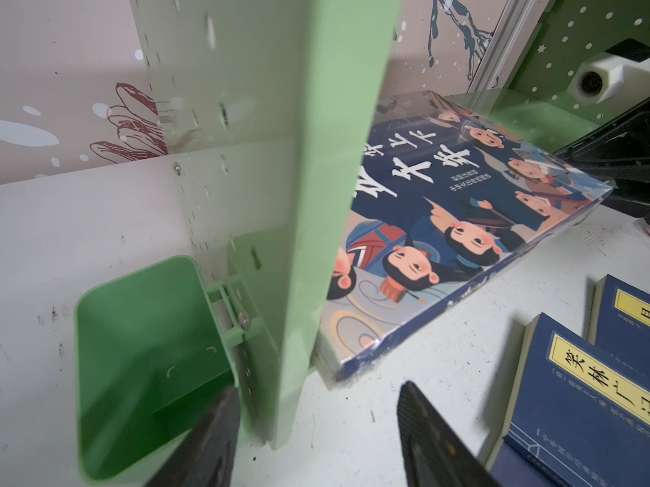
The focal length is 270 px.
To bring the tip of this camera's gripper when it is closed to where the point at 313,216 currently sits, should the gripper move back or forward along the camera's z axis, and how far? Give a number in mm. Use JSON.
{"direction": "back", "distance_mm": 46}

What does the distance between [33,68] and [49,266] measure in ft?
0.70

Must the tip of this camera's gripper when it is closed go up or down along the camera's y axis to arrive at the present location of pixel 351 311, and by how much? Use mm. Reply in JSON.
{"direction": "up", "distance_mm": 25}

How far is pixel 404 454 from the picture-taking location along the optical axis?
0.286 feet

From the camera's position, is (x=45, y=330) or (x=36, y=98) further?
(x=36, y=98)

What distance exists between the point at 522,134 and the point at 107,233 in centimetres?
47.9

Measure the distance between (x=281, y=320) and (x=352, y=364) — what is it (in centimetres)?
3.3

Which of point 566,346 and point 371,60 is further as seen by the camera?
point 566,346

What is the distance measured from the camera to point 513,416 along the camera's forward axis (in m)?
0.22

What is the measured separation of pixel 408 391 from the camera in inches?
3.47

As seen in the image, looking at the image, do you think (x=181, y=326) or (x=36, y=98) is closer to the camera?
(x=181, y=326)

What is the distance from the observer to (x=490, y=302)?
0.31 m

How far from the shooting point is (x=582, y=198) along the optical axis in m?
0.18

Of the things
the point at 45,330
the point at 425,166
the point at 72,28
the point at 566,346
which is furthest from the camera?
the point at 72,28

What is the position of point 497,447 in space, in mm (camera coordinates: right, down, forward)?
(129, 143, 213)

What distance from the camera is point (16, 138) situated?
12.52 inches

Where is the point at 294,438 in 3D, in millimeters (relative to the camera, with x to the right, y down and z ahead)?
(-22, 133, 203)

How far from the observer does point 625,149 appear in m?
0.23

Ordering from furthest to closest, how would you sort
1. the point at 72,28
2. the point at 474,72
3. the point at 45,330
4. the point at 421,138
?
the point at 474,72 > the point at 72,28 > the point at 45,330 > the point at 421,138

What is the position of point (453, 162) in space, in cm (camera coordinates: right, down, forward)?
(8.6, -5.1, 18.6)

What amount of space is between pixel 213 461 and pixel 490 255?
0.13 m

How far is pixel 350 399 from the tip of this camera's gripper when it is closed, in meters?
0.15

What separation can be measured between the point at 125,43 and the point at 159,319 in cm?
34.2

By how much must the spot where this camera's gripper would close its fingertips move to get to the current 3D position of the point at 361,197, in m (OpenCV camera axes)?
(0.023, -0.072, 0.054)

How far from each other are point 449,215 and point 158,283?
171mm

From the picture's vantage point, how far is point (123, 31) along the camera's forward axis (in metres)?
0.32

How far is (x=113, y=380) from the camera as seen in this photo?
144 millimetres
